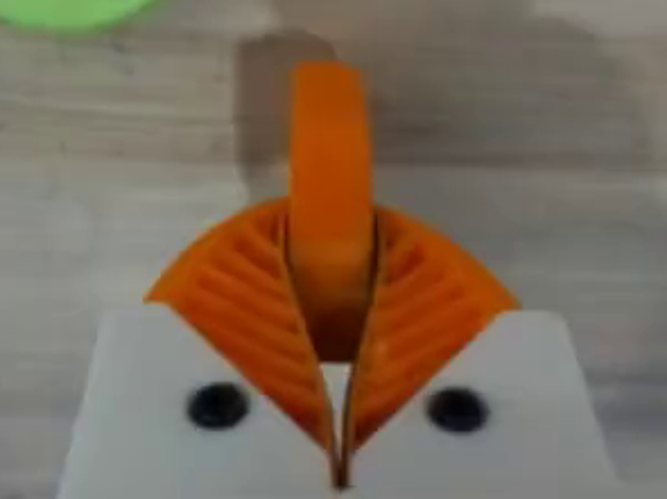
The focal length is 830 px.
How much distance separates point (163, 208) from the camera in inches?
11.04

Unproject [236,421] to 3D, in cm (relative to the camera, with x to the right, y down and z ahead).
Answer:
(-1.6, 2.8, 13.9)

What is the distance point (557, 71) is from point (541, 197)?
45 mm

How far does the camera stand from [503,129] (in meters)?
0.267

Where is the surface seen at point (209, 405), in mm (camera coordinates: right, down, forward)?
(-21, 26, 141)

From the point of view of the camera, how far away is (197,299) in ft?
0.552

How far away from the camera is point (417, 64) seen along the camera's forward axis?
255 mm

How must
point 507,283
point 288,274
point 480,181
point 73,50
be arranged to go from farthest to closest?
point 507,283 → point 480,181 → point 73,50 → point 288,274

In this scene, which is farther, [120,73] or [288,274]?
[120,73]

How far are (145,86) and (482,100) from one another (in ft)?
0.352

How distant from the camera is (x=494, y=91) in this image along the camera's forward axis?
260 mm

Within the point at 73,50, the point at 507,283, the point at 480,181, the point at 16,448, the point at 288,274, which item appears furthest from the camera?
the point at 16,448

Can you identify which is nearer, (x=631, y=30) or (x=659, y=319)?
(x=631, y=30)

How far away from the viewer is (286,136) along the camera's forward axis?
10.56 inches

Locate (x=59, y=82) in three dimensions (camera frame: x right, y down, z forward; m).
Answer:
(-0.086, -0.053, 0.256)

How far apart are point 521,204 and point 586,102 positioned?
0.134ft

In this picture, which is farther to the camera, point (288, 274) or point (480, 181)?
point (480, 181)

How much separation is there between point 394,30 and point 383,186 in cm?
5.4

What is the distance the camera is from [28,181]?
0.900 ft

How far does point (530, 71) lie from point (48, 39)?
15.0cm

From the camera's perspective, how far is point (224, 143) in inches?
10.55

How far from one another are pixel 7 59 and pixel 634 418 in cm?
26.5

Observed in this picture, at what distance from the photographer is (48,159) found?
0.270m
